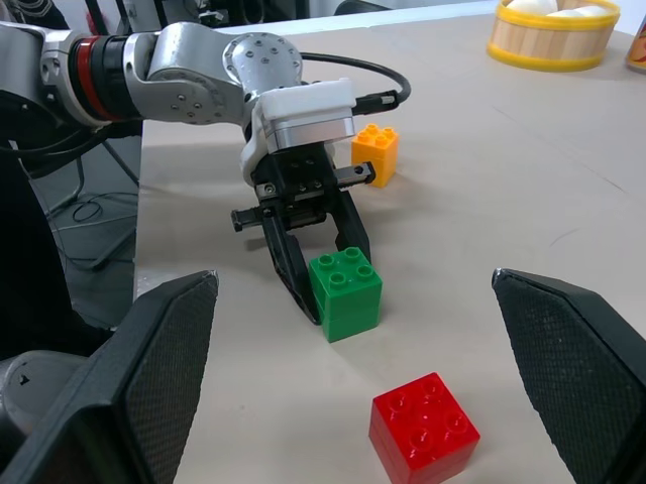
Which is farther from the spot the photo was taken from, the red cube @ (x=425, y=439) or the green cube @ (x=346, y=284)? The green cube.
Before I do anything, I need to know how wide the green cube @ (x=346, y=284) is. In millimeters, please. 37 mm.
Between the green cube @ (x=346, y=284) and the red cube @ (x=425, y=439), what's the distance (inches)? 3.0 in.
